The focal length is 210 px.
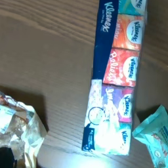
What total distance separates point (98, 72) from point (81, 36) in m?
0.097

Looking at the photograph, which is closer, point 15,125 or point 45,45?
point 15,125

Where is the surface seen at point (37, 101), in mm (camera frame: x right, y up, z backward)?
(-81, -31, -396)

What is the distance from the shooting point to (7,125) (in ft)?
1.206

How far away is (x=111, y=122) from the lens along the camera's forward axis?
320 millimetres

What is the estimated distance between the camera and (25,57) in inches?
15.74

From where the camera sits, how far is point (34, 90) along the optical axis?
1.303 ft

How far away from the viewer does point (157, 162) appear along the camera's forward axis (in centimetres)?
34.6

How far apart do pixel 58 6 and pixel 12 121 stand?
0.214m

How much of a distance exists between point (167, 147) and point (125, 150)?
0.065 metres

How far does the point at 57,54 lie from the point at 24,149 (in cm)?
17.1

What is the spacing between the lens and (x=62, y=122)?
39.0 cm

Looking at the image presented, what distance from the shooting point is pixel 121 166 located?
375mm

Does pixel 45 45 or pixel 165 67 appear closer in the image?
pixel 165 67

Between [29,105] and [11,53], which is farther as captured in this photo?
[11,53]

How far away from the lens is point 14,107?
380 mm

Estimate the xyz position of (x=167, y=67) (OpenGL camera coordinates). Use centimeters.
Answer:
(14.9, 3.0, -36.4)
